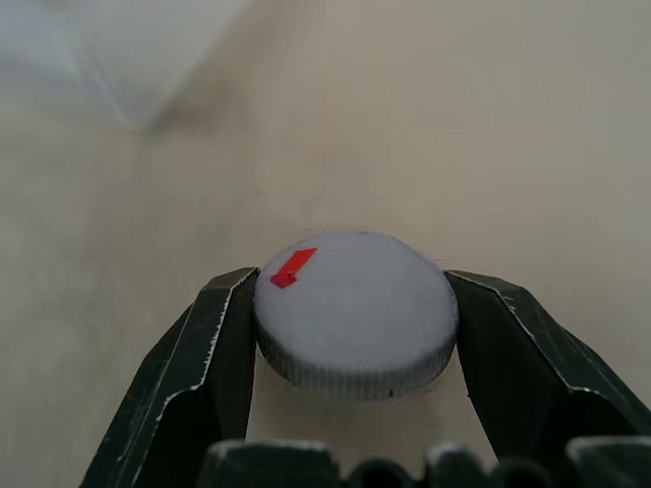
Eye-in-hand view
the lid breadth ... 4.4 cm.
